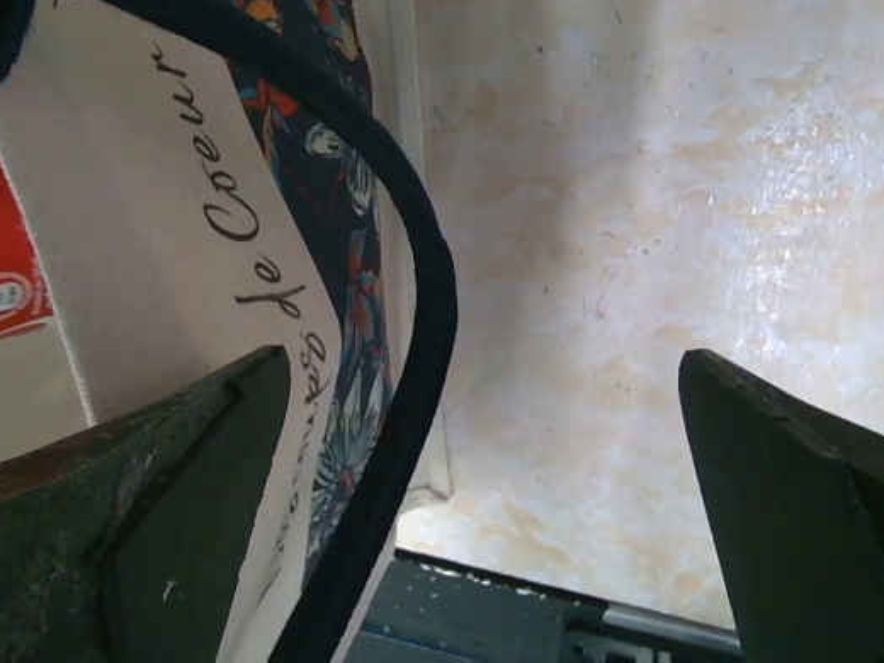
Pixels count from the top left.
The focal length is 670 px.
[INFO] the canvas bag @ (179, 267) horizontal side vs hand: Left.
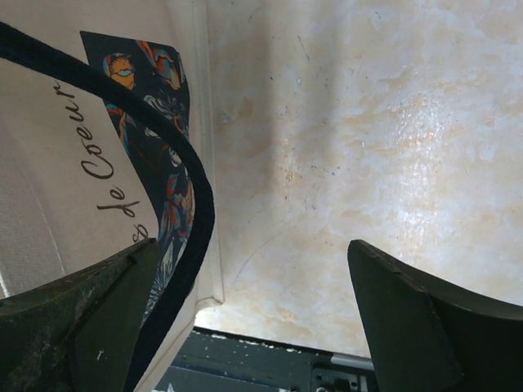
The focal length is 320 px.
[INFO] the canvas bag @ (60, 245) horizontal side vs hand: Left.
